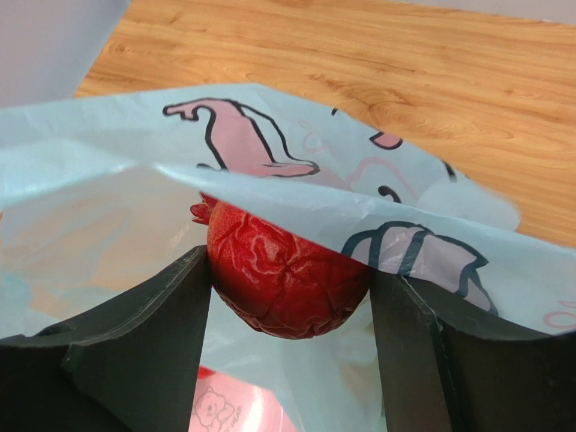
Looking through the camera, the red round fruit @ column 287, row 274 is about 120 millimeters away.
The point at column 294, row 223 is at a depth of 119 millimeters.
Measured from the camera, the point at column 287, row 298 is 120 millimeters away.
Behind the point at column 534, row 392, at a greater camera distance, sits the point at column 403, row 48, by 404 millimeters.
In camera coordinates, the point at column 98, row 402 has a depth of 65 millimeters.
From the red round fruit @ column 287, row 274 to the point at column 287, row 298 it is 8 millimeters.
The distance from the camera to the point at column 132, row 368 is 78 millimeters.
